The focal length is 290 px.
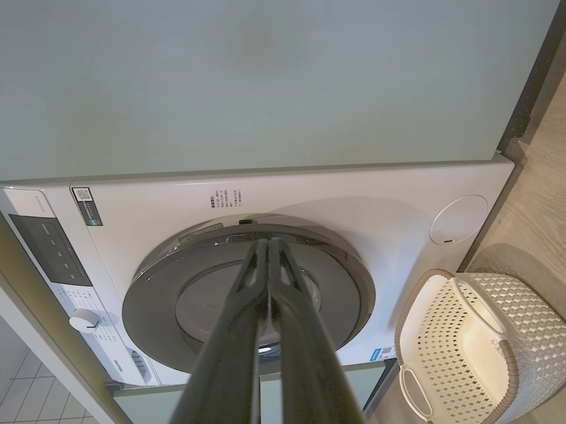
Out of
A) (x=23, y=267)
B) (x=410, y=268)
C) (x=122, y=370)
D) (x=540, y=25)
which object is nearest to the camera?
(x=540, y=25)

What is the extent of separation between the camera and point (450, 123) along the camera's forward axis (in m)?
0.41

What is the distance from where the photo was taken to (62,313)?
542mm

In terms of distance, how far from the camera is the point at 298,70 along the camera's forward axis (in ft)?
1.10

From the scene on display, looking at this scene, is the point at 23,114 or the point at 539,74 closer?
the point at 23,114

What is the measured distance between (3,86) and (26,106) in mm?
27

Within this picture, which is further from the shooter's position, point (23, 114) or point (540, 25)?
point (540, 25)

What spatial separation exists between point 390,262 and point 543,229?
0.796 ft

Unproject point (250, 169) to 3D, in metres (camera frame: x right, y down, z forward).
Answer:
(-0.046, -0.060, 0.404)

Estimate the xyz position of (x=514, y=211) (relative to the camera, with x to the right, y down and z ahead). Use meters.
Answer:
(0.405, -0.001, 0.507)

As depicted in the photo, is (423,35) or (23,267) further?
(23,267)

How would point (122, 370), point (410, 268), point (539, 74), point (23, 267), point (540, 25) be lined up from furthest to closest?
point (122, 370) → point (410, 268) → point (23, 267) → point (539, 74) → point (540, 25)

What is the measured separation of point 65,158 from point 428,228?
1.852 feet

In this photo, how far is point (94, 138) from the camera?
0.33 m

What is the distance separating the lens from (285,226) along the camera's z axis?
42.5 cm

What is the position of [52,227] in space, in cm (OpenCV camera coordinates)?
(-33.2, 2.2, 39.1)

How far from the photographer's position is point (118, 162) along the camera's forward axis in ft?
1.16

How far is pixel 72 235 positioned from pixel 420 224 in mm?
558

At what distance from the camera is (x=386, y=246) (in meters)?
0.53

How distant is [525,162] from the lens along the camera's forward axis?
0.48 meters

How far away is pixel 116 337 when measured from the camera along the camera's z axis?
0.56m

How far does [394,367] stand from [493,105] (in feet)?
2.58

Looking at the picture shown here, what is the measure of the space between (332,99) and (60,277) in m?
0.51
